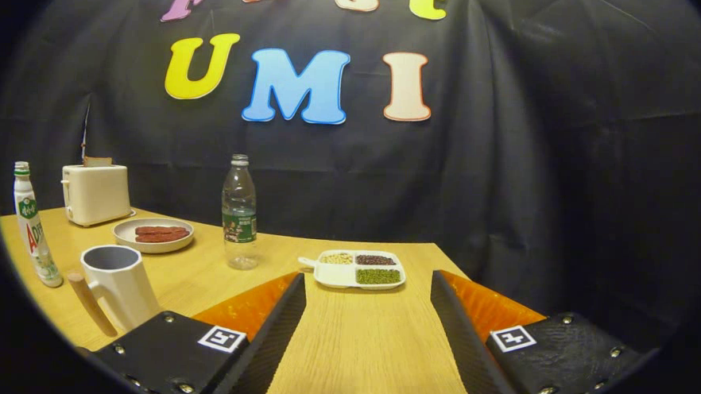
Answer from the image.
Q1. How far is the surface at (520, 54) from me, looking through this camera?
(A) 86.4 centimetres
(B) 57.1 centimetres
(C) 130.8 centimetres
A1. (B)

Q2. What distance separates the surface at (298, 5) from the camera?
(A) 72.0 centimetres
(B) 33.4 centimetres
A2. (A)

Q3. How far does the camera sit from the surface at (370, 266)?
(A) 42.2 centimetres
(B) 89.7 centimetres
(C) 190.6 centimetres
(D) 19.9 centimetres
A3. (A)

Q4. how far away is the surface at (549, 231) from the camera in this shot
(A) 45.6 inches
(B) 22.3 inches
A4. (B)

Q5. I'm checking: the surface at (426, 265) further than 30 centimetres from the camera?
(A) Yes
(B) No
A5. (A)

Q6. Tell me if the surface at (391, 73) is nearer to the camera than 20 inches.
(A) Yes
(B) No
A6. (B)

